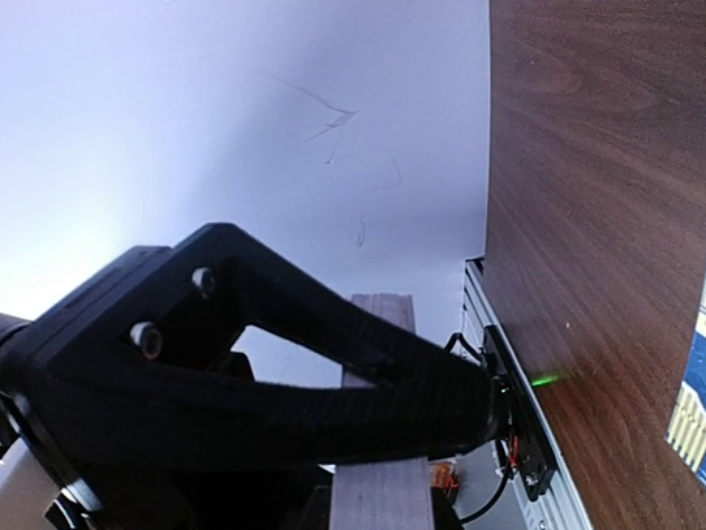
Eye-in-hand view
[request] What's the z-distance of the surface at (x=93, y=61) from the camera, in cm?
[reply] about 42.0 centimeters
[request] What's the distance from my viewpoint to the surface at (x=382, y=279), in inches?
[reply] about 23.0 inches
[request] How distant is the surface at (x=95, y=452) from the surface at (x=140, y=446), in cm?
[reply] about 1.0 centimeters
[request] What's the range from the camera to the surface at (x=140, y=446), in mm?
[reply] about 70 millimeters
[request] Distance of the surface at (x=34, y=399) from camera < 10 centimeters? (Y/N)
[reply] Y
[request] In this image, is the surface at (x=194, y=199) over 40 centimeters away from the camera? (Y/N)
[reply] Y
